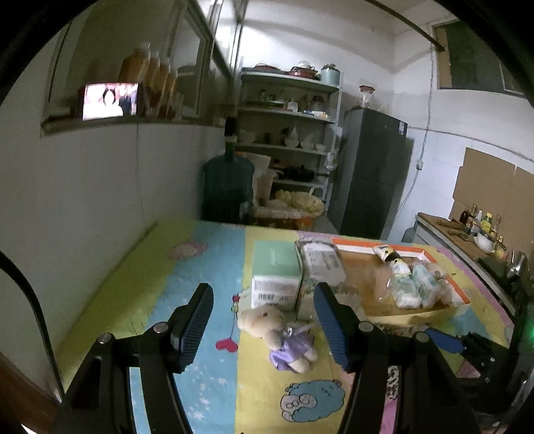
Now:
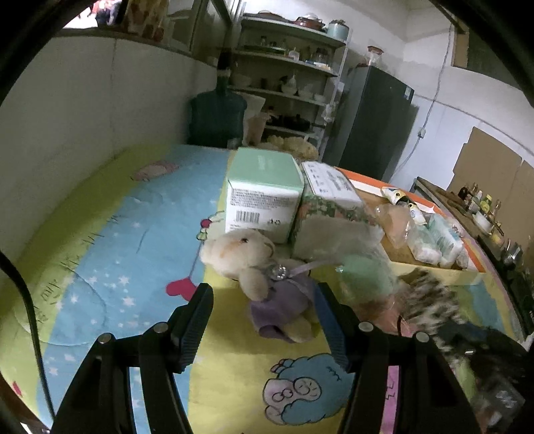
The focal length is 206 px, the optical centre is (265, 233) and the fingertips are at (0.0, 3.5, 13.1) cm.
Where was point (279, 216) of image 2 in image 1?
[287, 295]
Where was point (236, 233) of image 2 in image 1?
[259, 309]
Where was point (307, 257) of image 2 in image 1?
[307, 318]
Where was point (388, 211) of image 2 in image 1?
[373, 274]
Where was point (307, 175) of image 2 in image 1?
[306, 260]
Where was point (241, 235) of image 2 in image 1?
[263, 311]
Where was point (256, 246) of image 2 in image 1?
[273, 317]
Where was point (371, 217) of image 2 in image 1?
[352, 287]
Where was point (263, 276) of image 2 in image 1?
[278, 336]
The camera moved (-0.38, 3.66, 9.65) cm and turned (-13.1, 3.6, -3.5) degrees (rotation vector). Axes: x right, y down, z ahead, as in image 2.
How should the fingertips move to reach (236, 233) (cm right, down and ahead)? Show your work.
Match in image 1: (259, 309)
Lens distortion: too large to triangulate
Estimated depth ≈ 16.1 cm
Right of the camera = (x - centre x) × depth / focal length = (236 - 265) × 16.1 / 206 = -2.3 cm
Down from the camera = (y - centre y) × depth / focal length = (233 - 233) × 16.1 / 206 = 0.0 cm
From the fingertips = (right, down, depth) - fingertips = (-2.3, 0.0, 16.1) - (0.0, 3.5, 13.1) = (-2.3, -3.5, 3.0) cm
Between the fingers? no
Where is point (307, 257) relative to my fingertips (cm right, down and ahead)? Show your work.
Match in image 1: (307, 318)
Lens distortion: too large to triangulate
Estimated depth ≈ 19.7 cm
Right of the camera = (x - centre x) × depth / focal length = (307 - 265) × 19.7 / 206 = 4.0 cm
Down from the camera = (y - centre y) × depth / focal length = (257 - 233) × 19.7 / 206 = 2.3 cm
From the fingertips = (right, down, depth) - fingertips = (4.0, 2.3, 19.7) - (0.0, 3.5, 13.1) = (4.0, -1.2, 6.6) cm
Between the fingers? no
